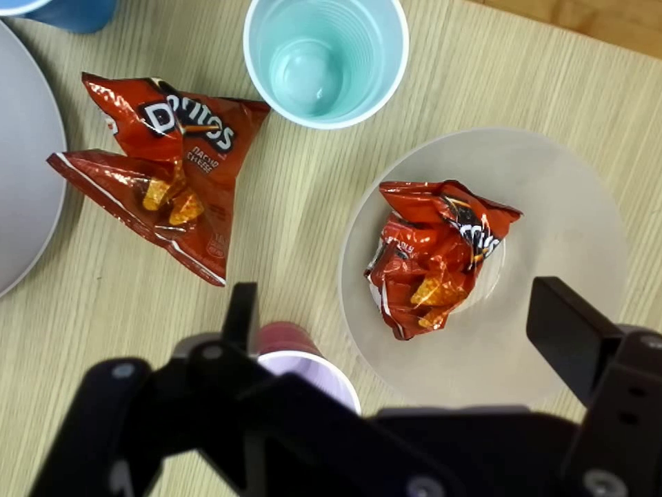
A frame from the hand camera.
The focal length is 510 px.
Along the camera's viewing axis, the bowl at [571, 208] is 44.0 cm out.
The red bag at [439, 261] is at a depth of 39.0 cm.
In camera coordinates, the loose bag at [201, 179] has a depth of 33.6 cm.
